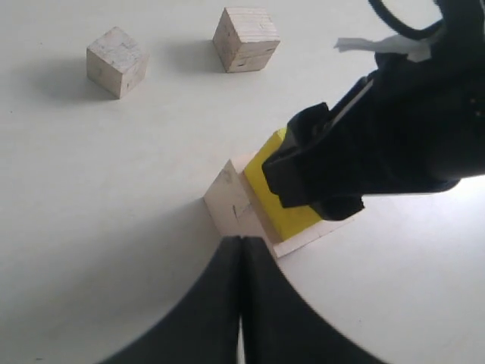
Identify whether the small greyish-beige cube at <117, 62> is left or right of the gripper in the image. left
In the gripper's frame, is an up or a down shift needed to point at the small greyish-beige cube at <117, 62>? up
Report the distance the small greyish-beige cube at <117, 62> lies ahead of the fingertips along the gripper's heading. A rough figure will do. 0.24 meters
